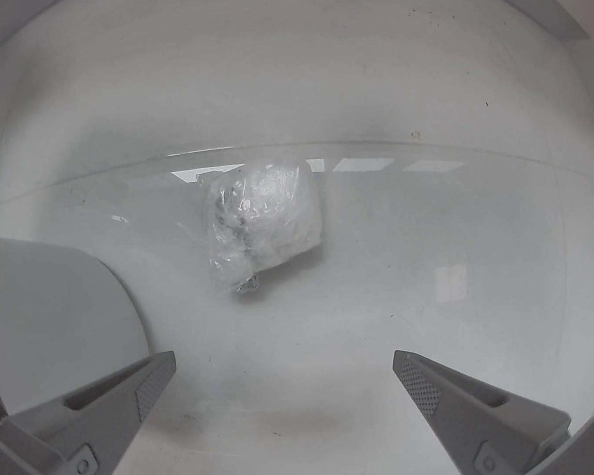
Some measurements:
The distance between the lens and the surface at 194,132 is 0.17 m.
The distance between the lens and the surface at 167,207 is 0.16 m.
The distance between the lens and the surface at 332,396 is 0.17 m.
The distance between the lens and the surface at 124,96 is 0.16 m.
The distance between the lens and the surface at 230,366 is 0.16 m.
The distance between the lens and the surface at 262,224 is 0.12 m.
